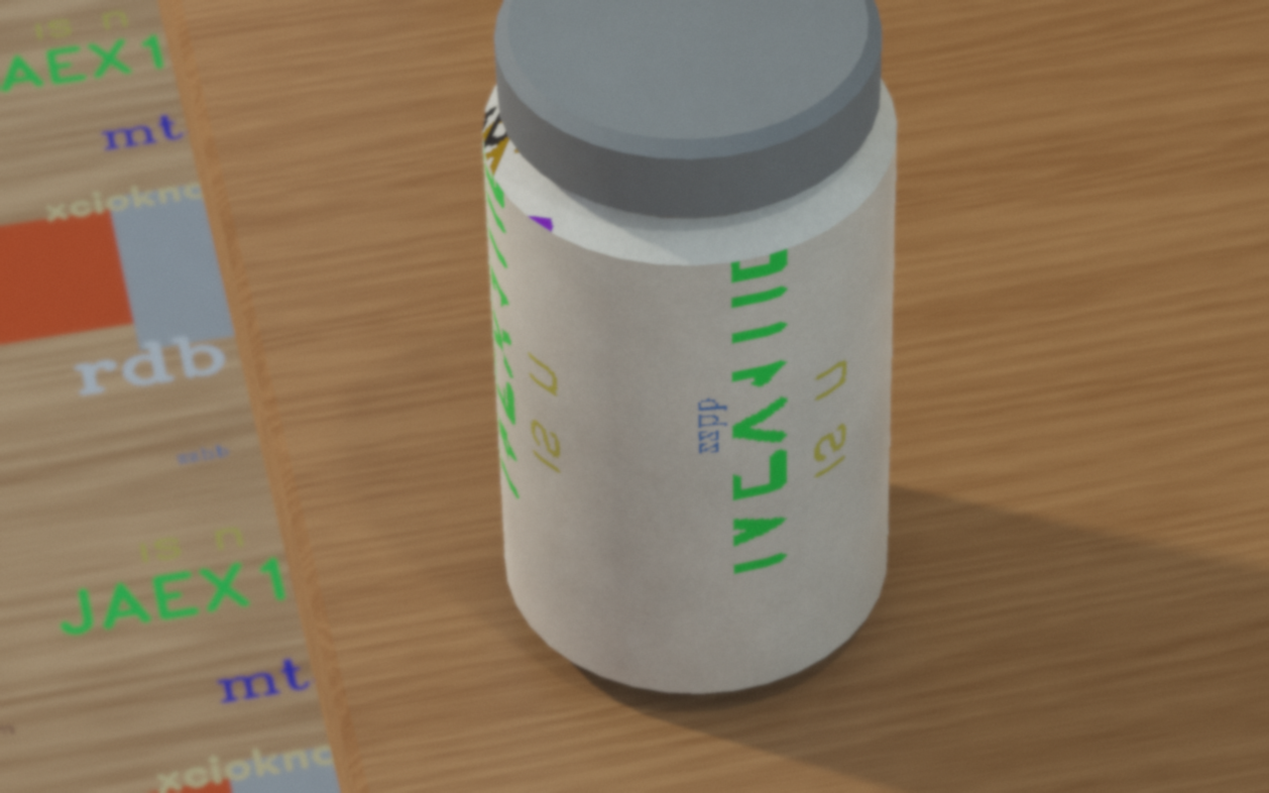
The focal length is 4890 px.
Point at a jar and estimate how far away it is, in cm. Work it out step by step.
Position in the image: (692, 329)
Edge pixels: (494, 346), (890, 346)
Apparent size = 890 - 494 = 396 px
True size ≈ 6.0 cm
Depth = focal length × true size / apparent size = 4890 × 6.0 / 396 = 74.1 cm
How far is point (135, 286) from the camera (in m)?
2.08
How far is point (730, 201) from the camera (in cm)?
69.7
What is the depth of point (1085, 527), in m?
0.80
